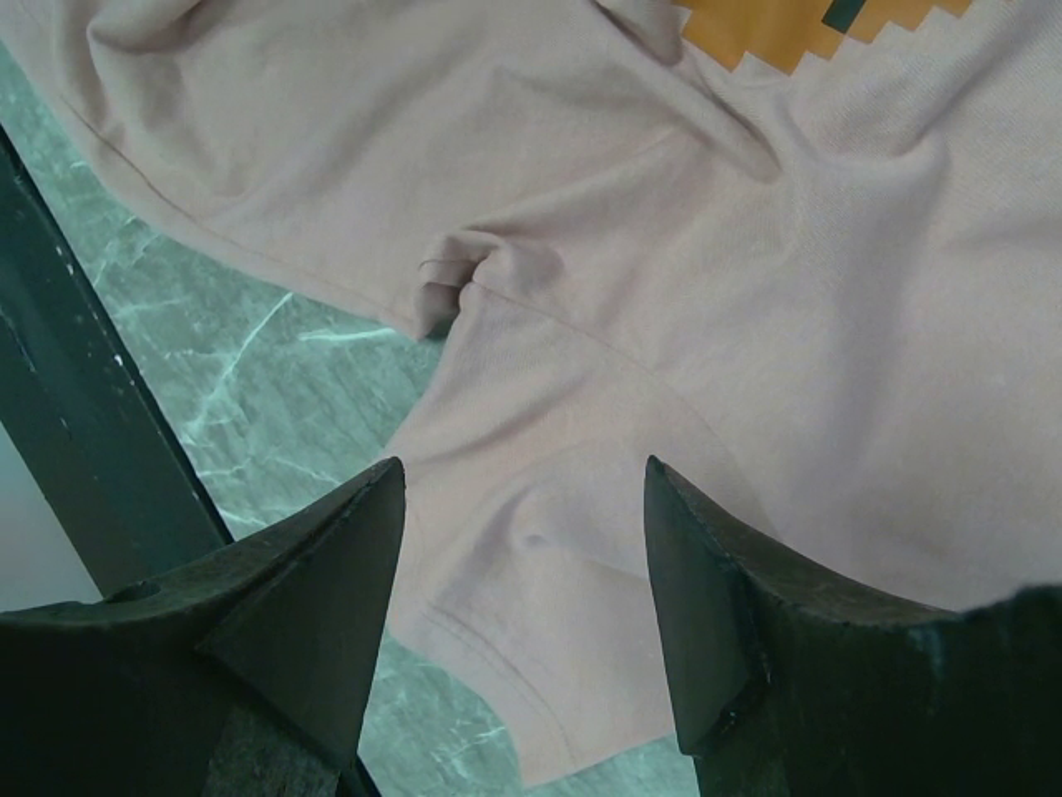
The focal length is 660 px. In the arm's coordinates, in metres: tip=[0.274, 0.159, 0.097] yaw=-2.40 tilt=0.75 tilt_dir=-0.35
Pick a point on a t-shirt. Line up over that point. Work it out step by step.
T-shirt: at (732, 239)
Going straight down, the gripper lands at: (625, 398)
Error right in the picture ≈ 0.034 m
Error up in the picture ≈ 0.053 m
Picture right, in the arm's axes = (cos(yaw), sin(yaw)) = (cos(-2.40), sin(-2.40)) = (-0.737, -0.675)
Picture up, in the arm's axes = (-sin(yaw), cos(yaw)) = (0.675, -0.737)
Move = error right × picture right + error up × picture up = 0.034 × (-0.737, -0.675) + 0.053 × (0.675, -0.737) = (0.011, -0.062) m
Goal = tip + move = (0.274, 0.159) + (0.011, -0.062) = (0.285, 0.097) m
Distance to move = √(0.011² + (-0.062)²) = 0.063 m
Already lined up (within 0.02 m)? 0.063 ≥ 0.02, so no
